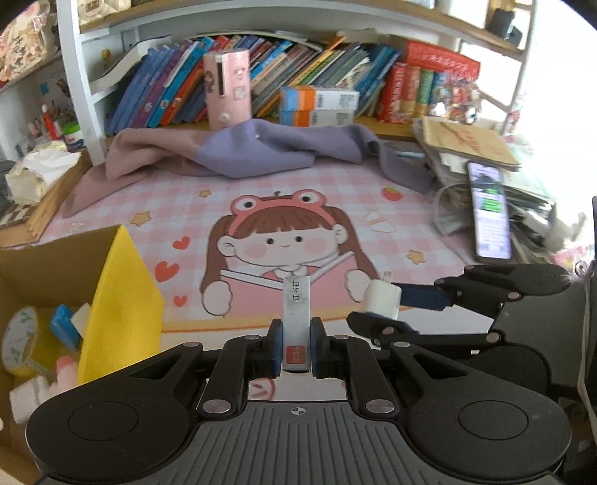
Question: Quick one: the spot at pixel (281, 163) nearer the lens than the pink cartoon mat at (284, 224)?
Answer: nope

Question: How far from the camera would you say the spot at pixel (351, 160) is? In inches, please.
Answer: 18.9 inches

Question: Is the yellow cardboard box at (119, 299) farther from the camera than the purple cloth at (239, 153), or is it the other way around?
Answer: the purple cloth

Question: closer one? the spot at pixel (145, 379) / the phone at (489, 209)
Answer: the spot at pixel (145, 379)

